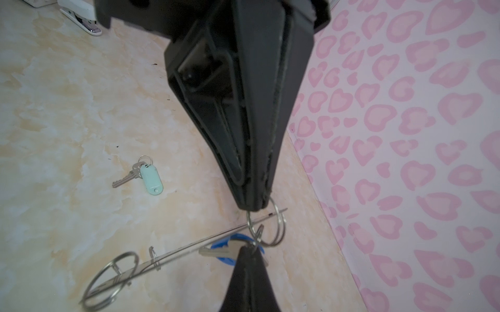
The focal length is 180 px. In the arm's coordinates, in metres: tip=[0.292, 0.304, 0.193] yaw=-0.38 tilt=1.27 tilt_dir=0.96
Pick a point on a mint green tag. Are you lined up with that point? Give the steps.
Mint green tag: pixel (151, 175)
Going straight down, the gripper lands at: (156, 292)
Gap right in the picture ≈ -0.055 m
Gap up in the picture ≈ 0.132 m
Picture right, in the arm's axes = (cos(yaw), sin(yaw)) = (cos(-0.38), sin(-0.38)) = (0.929, -0.371)
Picture up, in the arm's axes = (-sin(yaw), cos(yaw)) = (0.371, 0.929)
Move = gap right × picture right + gap up × picture up = -0.055 × (0.929, -0.371) + 0.132 × (0.371, 0.929) = (-0.002, 0.143) m
New position = tip + move = (0.292, 0.304) + (-0.002, 0.143) = (0.290, 0.447) m
Length of the move = √((-0.002)² + 0.143²) = 0.143 m
Lined up (within 0.02 m)? 0.143 ≥ 0.02, so no
